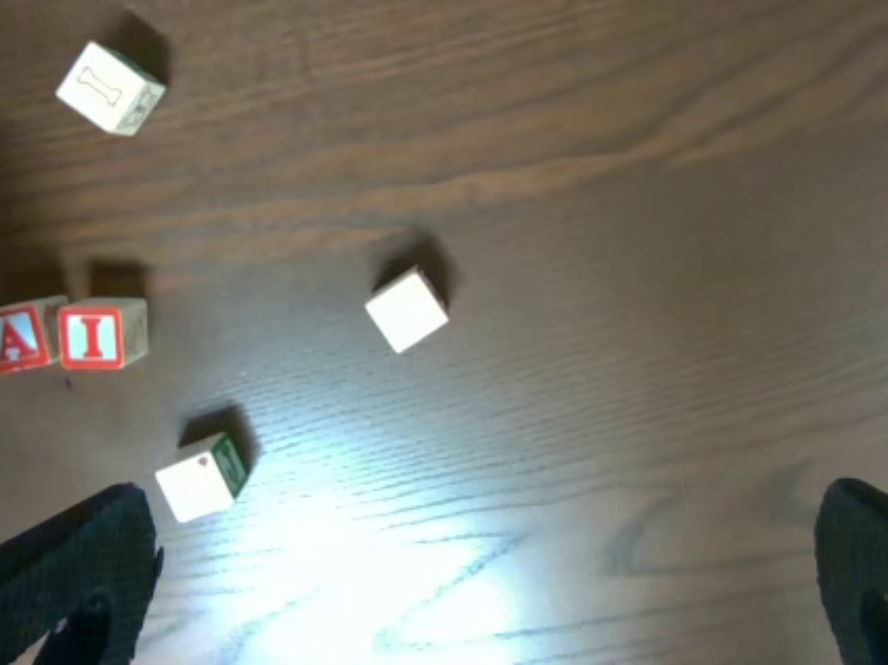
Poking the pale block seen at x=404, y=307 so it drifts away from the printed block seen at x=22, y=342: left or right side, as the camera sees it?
Left
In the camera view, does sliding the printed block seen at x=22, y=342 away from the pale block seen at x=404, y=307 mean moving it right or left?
Left
